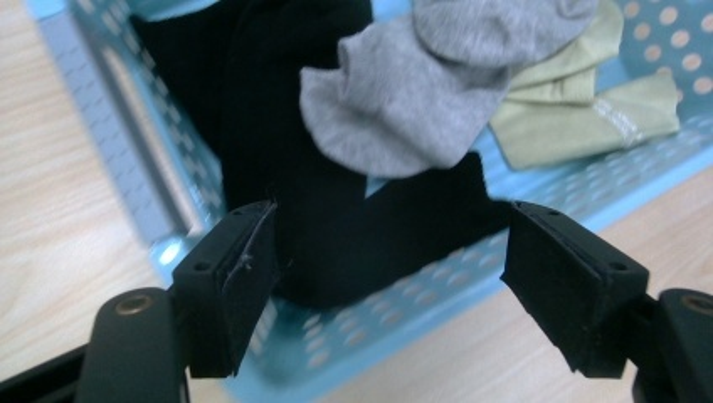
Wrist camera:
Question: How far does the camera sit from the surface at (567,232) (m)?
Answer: Around 0.080 meters

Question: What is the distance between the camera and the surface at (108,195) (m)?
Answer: Around 0.185 meters

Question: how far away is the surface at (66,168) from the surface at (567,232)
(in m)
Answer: Around 0.220 meters

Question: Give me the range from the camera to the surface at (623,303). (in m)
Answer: Around 0.066 meters

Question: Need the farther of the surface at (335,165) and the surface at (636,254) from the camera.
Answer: The surface at (636,254)

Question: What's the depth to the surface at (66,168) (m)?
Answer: Around 0.183 meters

